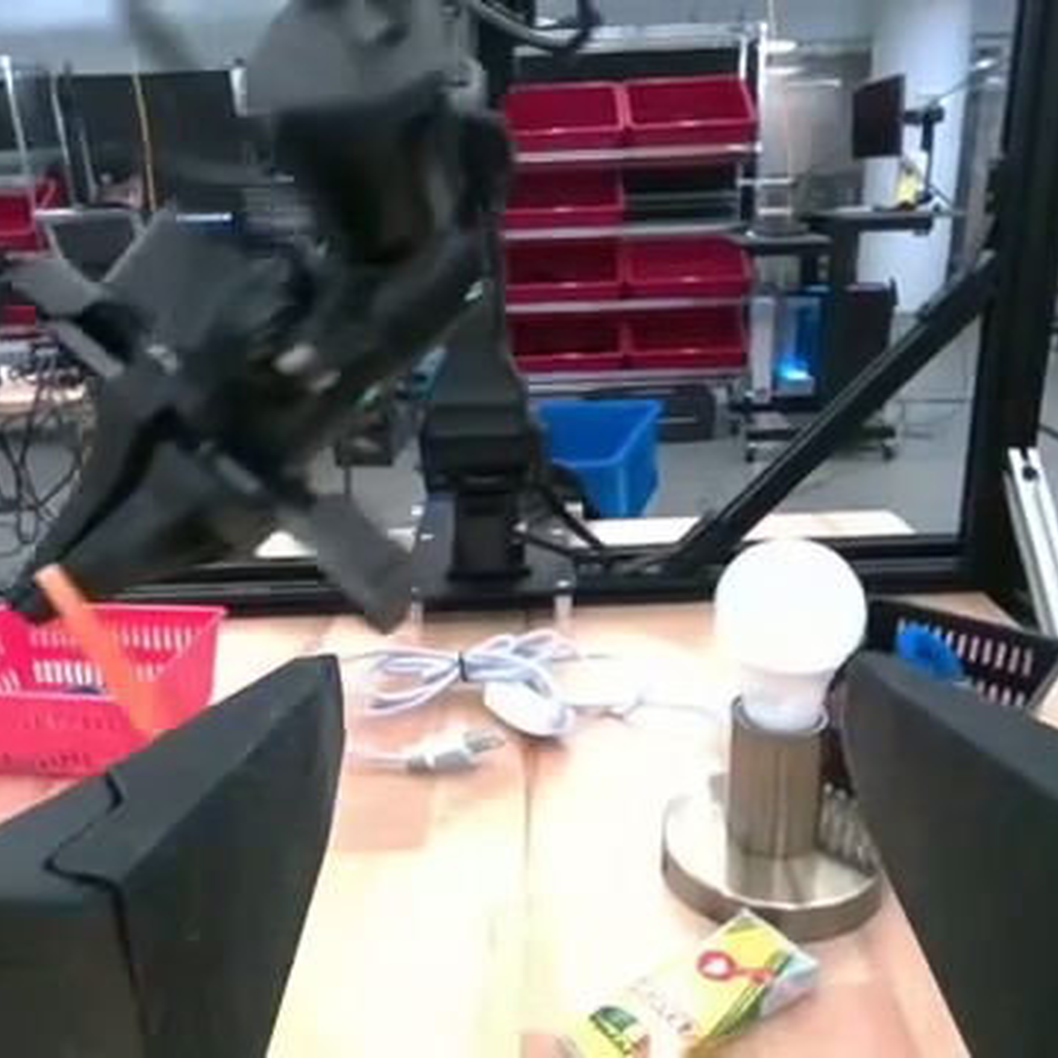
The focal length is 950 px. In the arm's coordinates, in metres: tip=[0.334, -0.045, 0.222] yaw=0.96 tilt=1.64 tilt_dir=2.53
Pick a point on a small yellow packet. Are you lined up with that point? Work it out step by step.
Small yellow packet: pixel (730, 983)
Where the gripper would land if it went straight down: below the picture
Offset right in the picture ≈ 0.054 m
Offset up in the picture ≈ 0.182 m
Picture right, in the arm's axes = (cos(yaw), sin(yaw)) = (cos(0.96), sin(0.96)) = (0.574, 0.819)
Picture up, in the arm's axes = (-sin(yaw), cos(yaw)) = (-0.819, 0.574)
Move = offset right × picture right + offset up × picture up = 0.054 × (0.574, 0.819) + 0.182 × (-0.819, 0.574) = (-0.118, 0.149) m
Goal = tip + move = (0.334, -0.045) + (-0.118, 0.149) = (0.216, 0.104) m
Length of the move = √((-0.118)² + 0.149²) = 0.190 m
Lined up (within 0.02 m)? 0.190 ≥ 0.02, so no
